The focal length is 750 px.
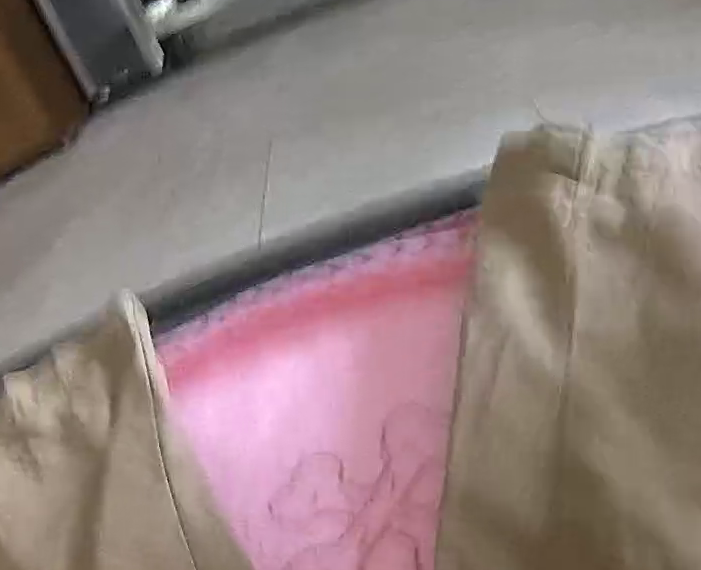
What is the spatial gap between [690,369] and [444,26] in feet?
4.862

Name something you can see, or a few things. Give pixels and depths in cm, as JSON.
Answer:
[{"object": "pink terry towel", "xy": [303, 399], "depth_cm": 23.4}]

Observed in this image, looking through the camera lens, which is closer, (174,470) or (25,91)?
(174,470)

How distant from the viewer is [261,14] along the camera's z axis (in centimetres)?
196.7

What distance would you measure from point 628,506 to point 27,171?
2026mm

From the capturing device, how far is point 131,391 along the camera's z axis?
23.4 cm

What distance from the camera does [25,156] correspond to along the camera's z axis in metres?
1.874

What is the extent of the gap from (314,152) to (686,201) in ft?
3.495

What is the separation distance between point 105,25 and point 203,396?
188.2 cm

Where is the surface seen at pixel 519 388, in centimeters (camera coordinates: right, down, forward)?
(4.3, 2.6, 18.4)

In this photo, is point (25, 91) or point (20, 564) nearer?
point (20, 564)

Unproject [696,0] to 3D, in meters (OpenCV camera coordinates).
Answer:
(0.646, -0.616, 1.305)

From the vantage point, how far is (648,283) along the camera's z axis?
0.194m

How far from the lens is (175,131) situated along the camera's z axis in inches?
62.90

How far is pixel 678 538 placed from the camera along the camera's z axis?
0.452 ft

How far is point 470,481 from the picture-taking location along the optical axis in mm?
171

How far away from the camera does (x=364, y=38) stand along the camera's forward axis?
1628 mm

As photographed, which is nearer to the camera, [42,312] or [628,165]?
[628,165]
